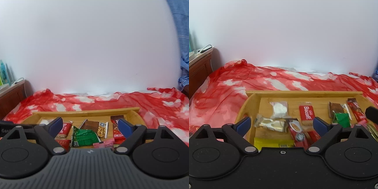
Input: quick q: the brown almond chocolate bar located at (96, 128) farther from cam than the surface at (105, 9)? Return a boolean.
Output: False
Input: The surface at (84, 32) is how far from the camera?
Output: 46.9 centimeters
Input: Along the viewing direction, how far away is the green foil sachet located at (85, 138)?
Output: 22.7 centimeters
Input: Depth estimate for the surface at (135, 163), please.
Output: 4.5 centimeters
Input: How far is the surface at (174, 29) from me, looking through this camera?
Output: 36.0 centimeters
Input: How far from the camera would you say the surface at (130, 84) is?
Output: 54.1 centimeters
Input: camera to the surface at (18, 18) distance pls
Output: 45.7 centimeters
